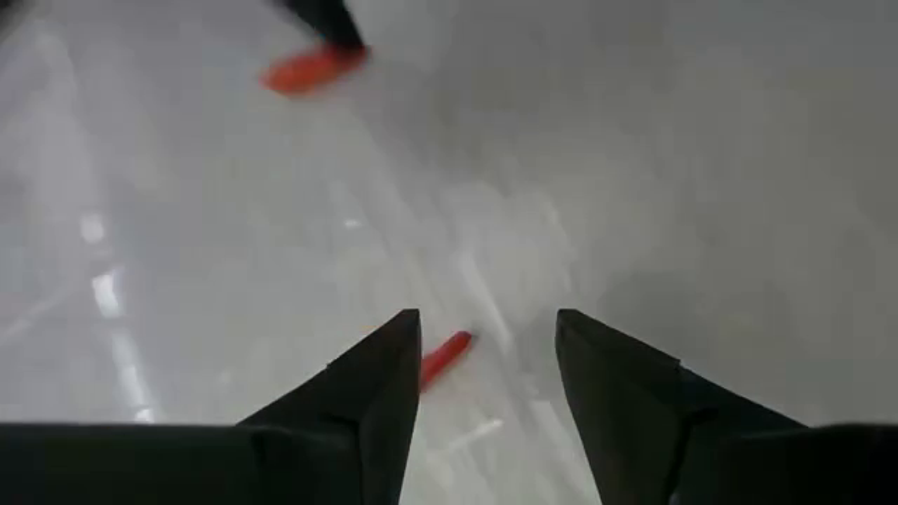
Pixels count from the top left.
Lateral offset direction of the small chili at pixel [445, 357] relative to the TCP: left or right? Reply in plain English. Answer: With the gripper as reference, the small chili at pixel [445, 357] sits to the left.
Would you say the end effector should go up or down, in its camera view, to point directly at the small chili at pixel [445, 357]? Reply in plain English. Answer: As shown by the wrist cam, the gripper reaches the small chili at pixel [445, 357] in aim by moving down.
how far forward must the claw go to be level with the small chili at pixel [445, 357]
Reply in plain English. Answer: Measured along the approach axis, the fingertips are short of the small chili at pixel [445, 357] by 6.9 centimetres.
